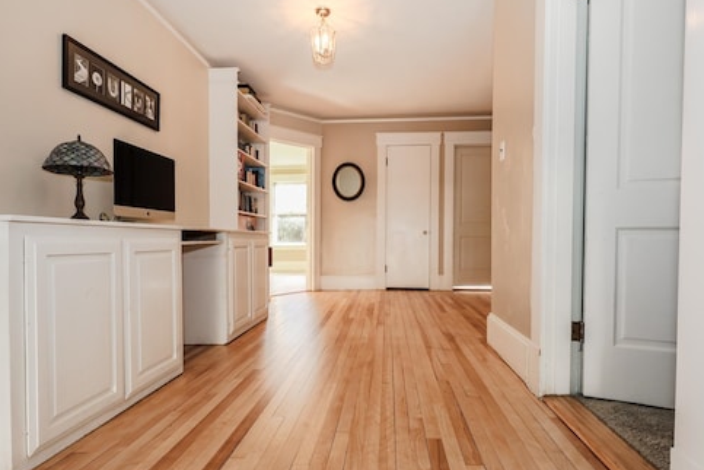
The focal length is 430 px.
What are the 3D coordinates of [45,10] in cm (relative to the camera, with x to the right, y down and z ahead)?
(-149, -109, 216)

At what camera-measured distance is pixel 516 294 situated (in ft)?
7.45

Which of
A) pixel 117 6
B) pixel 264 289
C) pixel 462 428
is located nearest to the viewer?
pixel 462 428

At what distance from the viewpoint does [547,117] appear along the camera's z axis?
6.14ft

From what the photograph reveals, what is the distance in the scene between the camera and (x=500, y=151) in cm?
266

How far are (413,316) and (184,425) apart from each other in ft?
8.62

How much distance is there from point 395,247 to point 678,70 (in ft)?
14.7

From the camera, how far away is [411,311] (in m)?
4.21

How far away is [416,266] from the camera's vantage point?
599cm

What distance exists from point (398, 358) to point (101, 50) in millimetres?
2522

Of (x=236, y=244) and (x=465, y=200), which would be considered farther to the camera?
(x=465, y=200)

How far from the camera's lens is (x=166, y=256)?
2123 millimetres

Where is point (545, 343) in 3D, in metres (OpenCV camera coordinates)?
(0.85, 0.48, 1.85)

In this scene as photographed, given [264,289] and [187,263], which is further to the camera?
[264,289]

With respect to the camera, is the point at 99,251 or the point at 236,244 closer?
the point at 99,251

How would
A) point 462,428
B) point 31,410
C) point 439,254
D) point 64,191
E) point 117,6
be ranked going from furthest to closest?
point 439,254
point 117,6
point 64,191
point 462,428
point 31,410

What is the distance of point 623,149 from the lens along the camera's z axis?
5.74 feet

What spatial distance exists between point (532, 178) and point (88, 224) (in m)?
1.87

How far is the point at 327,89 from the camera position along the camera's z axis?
4.97m

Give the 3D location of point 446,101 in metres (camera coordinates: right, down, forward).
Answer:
(1.18, -1.65, 5.39)

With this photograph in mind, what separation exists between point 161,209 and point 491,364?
2224 mm

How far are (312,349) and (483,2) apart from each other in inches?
106

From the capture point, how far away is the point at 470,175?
6.04 m
